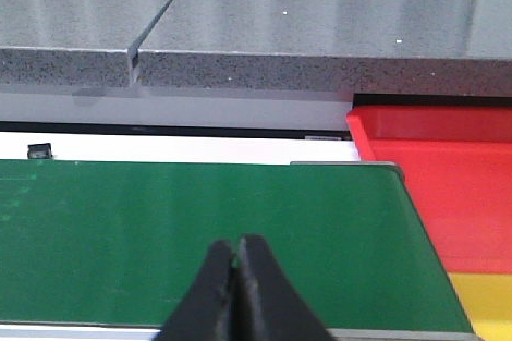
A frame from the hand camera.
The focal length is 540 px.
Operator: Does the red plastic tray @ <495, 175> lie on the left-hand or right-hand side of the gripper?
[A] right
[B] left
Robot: [A]
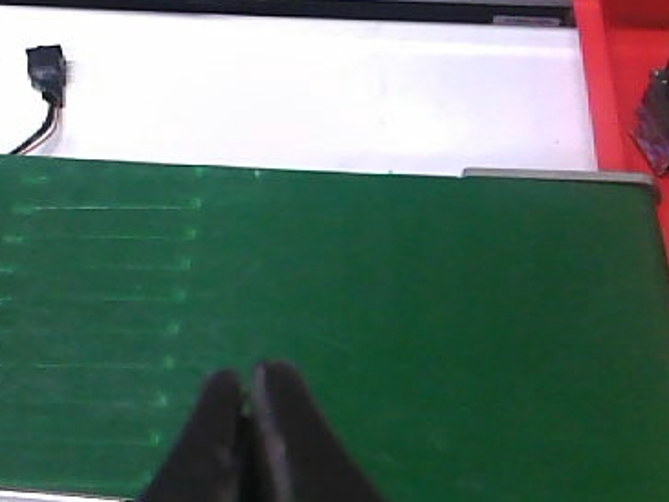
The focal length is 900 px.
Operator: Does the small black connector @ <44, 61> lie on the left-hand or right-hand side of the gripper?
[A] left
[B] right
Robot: [A]
